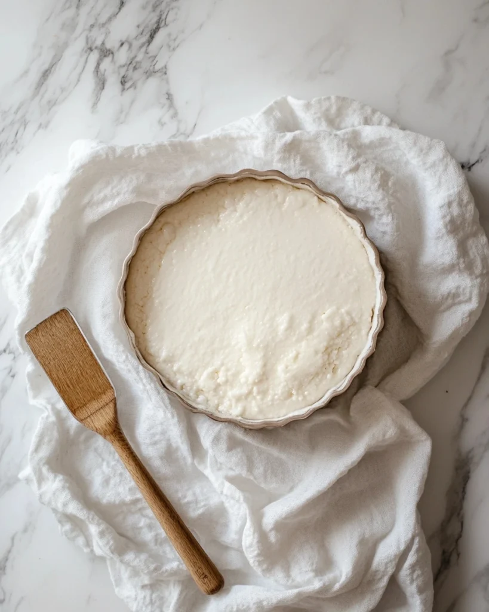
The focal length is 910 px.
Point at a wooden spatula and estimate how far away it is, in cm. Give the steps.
Position in the image: (104, 421)
Opposite edges: (43, 321), (214, 592)
Apparent size = √((214 - 43)² + (592 - 321)²) = 320 px
Actual size ≈ 30.7 cm
Depth = focal length × actual size / apparent size = 910 × 30.7 / 320 = 87.3 cm
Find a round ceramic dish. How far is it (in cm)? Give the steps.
Position in the image: (376, 311)
Opposite edges: (183, 192), (346, 388)
Apparent size = √((346 - 183)² + (388 - 192)²) = 255 px
Actual size ≈ 23.4 cm
Depth = focal length × actual size / apparent size = 910 × 23.4 / 255 = 83.5 cm
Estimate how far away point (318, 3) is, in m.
0.93
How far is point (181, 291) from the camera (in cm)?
86.4
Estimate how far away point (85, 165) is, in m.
0.89
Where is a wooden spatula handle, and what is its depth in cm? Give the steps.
Position in the image: (169, 519)
Opposite edges: (112, 432), (216, 591)
Apparent size = √((216 - 112)² + (591 - 432)²) = 190 px
Actual size ≈ 18.1 cm
Depth = focal length × actual size / apparent size = 910 × 18.1 / 190 = 86.7 cm
